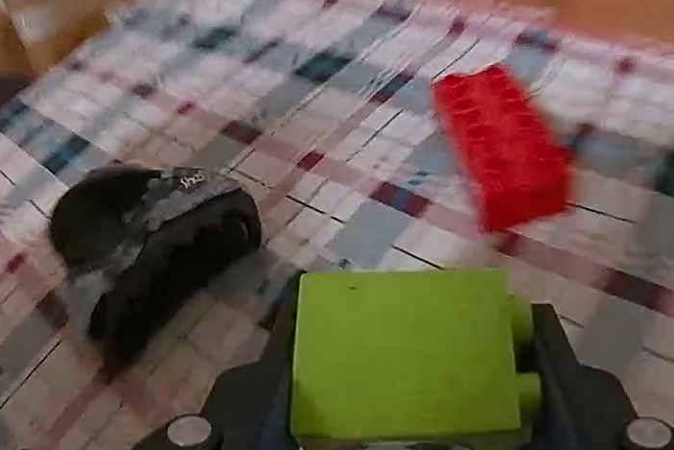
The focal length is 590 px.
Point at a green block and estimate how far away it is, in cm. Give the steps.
Location: (405, 374)
Edges: (292, 371), (515, 366)
Size in the image = √((515 - 292)² + (371 - 366)²) = 223 px
Real size ≈ 3.7 cm
Depth = focal length × real size / size in the image = 590 × 3.7 / 223 = 9.8 cm
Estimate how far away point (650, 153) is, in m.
0.202
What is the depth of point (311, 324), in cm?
9.9
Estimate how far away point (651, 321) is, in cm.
15.3
